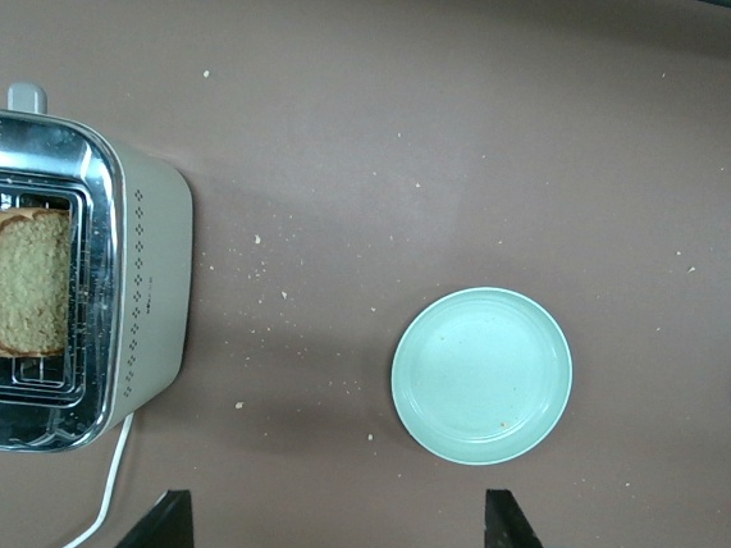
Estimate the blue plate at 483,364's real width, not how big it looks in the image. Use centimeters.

~19.8 centimeters.

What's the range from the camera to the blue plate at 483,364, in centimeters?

~55.4 centimeters.

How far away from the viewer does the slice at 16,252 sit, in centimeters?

~32.9 centimeters.

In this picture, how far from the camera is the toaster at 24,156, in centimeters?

~34.1 centimeters.

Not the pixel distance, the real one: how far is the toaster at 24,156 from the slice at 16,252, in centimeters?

~7.0 centimeters.

